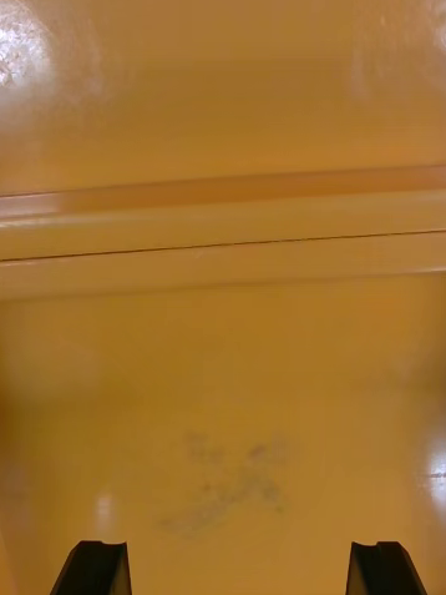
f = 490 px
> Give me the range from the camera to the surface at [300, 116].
Approximately 22.5 centimeters
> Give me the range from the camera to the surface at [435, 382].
Approximately 26.1 centimeters
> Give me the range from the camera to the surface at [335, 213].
Approximately 17.4 centimeters
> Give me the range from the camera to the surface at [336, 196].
Approximately 17.3 centimeters
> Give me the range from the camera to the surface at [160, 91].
Approximately 22.4 centimeters
